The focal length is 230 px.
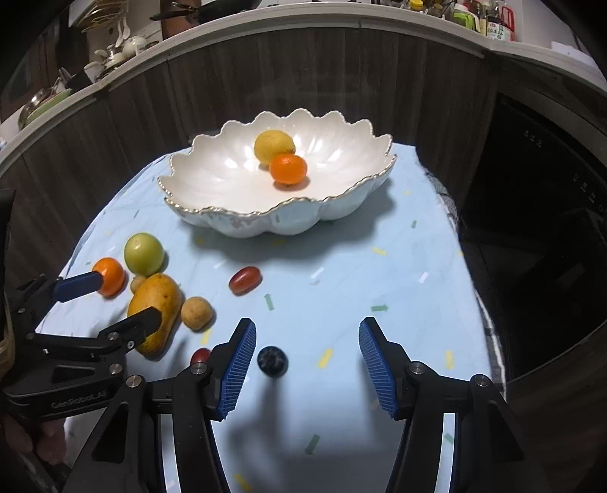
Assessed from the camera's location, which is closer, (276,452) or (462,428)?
(462,428)

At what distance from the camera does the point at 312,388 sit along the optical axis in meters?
0.143

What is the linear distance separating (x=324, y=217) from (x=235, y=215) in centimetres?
7.9

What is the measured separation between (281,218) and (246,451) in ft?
0.566

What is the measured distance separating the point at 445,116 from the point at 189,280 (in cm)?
74.0

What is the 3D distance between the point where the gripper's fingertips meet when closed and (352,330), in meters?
0.054

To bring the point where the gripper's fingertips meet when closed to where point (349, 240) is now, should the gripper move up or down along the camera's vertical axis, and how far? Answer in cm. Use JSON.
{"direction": "up", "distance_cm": 5.7}

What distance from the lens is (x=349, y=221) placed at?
0.246 m

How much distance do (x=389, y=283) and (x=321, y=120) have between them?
286 mm

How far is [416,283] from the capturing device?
0.188 metres

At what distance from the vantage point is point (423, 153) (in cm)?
61.0

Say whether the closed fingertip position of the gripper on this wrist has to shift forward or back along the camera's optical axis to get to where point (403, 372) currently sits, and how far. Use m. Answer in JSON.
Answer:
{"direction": "back", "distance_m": 0.059}

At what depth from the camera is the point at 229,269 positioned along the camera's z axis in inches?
8.54

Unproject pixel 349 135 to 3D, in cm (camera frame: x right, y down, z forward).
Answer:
(6.3, -18.3, 30.3)

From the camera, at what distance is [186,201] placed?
0.788ft

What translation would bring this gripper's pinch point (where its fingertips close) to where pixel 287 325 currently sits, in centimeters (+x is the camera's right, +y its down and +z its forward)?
(-1.6, 1.3, 4.7)

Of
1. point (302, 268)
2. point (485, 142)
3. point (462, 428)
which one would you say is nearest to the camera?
point (462, 428)

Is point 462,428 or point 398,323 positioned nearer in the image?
point 462,428

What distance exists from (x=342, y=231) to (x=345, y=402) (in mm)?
163

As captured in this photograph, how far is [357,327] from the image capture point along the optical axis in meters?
0.170

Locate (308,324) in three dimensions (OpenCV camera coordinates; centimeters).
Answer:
(0.1, 4.8, 17.6)

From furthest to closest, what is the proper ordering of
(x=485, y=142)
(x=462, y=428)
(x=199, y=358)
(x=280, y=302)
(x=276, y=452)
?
(x=485, y=142) > (x=280, y=302) > (x=199, y=358) > (x=276, y=452) > (x=462, y=428)

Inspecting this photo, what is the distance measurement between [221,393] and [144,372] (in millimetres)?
149

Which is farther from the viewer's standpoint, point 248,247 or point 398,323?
point 248,247

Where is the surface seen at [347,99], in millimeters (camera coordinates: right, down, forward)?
(113, -452, 533)

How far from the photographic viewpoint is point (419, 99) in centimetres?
48.2

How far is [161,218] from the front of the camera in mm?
277
